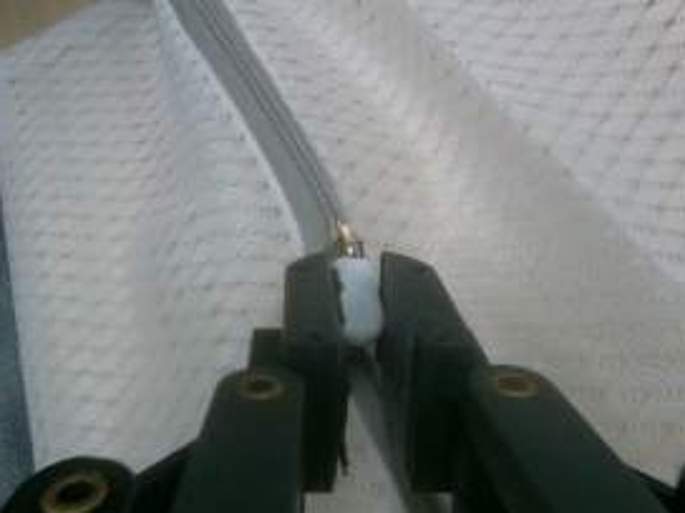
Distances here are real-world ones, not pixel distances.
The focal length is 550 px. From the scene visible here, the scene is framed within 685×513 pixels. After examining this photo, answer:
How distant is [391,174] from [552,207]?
40 millimetres

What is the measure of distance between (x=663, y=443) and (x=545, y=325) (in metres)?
0.032

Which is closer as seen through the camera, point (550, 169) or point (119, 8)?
point (550, 169)

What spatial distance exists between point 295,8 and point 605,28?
0.087 metres

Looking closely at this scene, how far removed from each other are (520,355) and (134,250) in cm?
10.1

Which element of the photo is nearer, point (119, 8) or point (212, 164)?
point (212, 164)

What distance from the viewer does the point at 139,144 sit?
6.21 inches

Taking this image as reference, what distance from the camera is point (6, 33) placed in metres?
0.191

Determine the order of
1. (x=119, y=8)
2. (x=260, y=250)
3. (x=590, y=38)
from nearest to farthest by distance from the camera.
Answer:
1. (x=260, y=250)
2. (x=590, y=38)
3. (x=119, y=8)

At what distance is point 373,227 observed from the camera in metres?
0.128

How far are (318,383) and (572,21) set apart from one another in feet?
0.424

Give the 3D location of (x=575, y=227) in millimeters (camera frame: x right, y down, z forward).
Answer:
(55, -7, 134)

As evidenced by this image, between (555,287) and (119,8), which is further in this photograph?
(119,8)

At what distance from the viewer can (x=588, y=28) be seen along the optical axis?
0.150 meters

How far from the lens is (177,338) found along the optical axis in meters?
0.123

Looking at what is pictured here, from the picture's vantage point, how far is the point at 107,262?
145 mm

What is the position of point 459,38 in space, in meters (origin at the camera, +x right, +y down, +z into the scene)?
(0.032, -0.060, 0.154)

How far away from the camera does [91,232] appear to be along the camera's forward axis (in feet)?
0.485

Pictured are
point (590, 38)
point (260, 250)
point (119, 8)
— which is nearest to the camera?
point (260, 250)

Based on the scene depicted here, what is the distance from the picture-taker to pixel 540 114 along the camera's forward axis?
0.144m

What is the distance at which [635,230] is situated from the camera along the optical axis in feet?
0.429

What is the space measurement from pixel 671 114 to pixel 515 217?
45 mm

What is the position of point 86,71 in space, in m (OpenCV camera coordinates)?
(-0.083, -0.060, 0.172)
